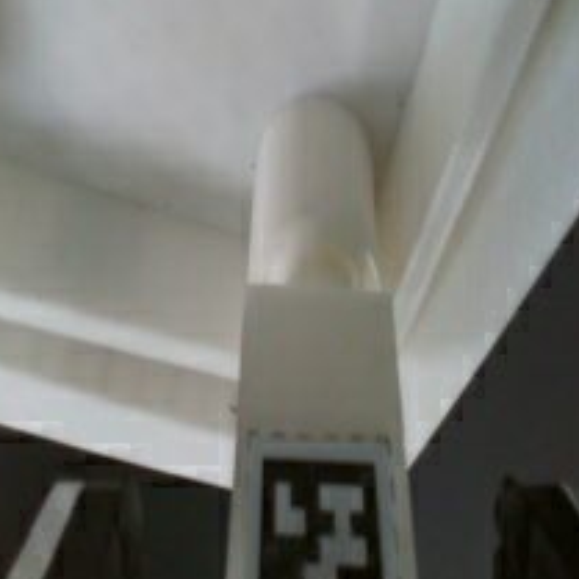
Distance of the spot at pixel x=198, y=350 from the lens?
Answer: About 4.8 inches.
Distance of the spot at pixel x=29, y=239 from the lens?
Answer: About 4.7 inches.
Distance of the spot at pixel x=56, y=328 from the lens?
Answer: About 4.6 inches.
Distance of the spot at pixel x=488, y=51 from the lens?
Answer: About 3.2 inches.
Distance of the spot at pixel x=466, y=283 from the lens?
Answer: About 4.2 inches.
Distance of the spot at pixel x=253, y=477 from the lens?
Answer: About 3.0 inches.
